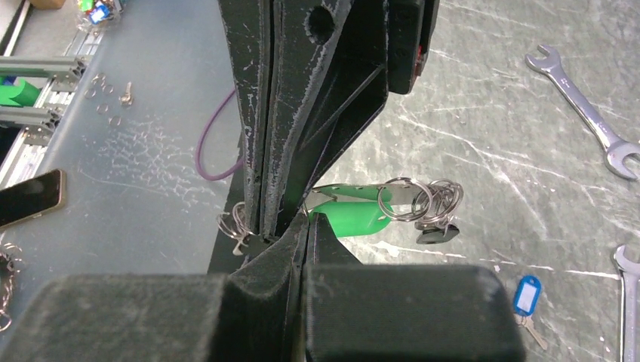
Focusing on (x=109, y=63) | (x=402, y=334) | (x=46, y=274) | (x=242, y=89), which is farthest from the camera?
(x=109, y=63)

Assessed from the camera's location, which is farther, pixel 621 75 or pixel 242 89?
pixel 621 75

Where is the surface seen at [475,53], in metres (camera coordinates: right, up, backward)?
(0.235, 0.198, -0.512)

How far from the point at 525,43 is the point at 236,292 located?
0.609 metres

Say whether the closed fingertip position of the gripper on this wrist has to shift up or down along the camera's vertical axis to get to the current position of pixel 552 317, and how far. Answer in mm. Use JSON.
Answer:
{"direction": "down", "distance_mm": 139}

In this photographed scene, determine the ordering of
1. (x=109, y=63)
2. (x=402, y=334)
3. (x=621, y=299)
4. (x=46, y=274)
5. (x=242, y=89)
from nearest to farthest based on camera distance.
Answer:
(x=402, y=334)
(x=242, y=89)
(x=621, y=299)
(x=46, y=274)
(x=109, y=63)

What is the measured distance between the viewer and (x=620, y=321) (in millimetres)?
358

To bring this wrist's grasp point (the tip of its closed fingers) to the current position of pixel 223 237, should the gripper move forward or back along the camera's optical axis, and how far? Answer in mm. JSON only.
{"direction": "forward", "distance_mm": 321}

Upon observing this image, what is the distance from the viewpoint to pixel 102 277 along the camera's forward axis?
3.4cm

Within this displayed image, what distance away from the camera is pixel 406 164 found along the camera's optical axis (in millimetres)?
467

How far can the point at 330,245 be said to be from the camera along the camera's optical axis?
101 mm

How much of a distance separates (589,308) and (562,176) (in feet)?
0.531

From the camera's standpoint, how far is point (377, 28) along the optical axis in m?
0.109

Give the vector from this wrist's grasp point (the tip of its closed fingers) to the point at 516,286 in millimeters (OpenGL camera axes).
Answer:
(234, -109, -239)

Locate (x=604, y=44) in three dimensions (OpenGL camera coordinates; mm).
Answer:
(412, 199, -480)

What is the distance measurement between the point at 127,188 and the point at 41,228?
161mm

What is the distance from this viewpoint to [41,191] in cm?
55.0

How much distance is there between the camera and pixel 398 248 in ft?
1.404

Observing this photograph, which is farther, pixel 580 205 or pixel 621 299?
pixel 580 205

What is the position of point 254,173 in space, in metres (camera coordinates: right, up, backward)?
(-0.025, 0.002, -0.115)

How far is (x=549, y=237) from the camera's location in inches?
15.76

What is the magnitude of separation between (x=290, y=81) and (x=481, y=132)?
1.432ft

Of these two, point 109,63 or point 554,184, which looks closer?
point 554,184

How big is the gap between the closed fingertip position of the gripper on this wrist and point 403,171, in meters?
0.337

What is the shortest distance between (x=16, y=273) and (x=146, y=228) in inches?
8.84

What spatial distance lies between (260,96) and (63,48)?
2.779 ft

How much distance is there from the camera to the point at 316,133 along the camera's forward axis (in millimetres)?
118
